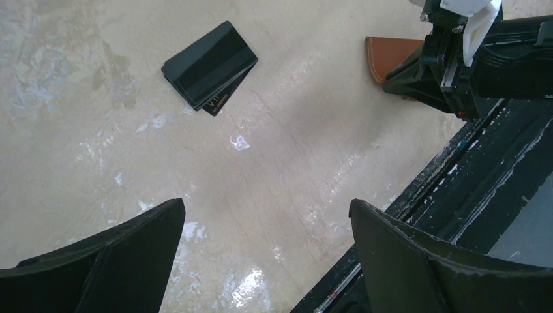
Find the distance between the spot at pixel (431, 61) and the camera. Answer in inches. 7.9 inches or so.
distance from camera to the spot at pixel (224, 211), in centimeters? About 31.2 centimeters from the camera.
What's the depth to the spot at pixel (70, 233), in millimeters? 284 millimeters or so.
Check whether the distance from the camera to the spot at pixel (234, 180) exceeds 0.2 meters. yep
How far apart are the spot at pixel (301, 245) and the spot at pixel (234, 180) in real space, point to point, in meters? The distance is about 0.108 meters.
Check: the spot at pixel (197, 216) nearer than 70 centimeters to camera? yep
